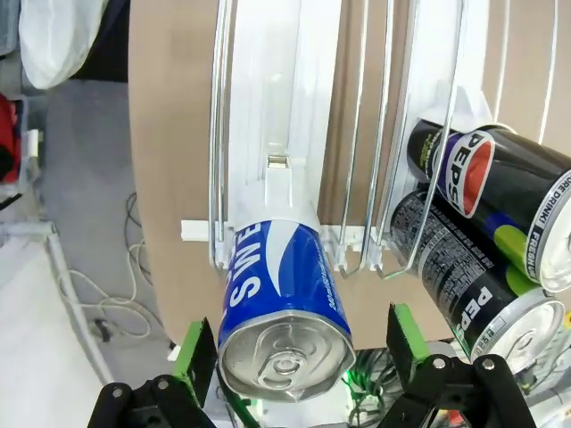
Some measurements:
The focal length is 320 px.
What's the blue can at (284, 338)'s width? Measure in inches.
1.8
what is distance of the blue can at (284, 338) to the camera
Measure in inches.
4.3
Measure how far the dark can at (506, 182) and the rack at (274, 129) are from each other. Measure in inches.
5.7
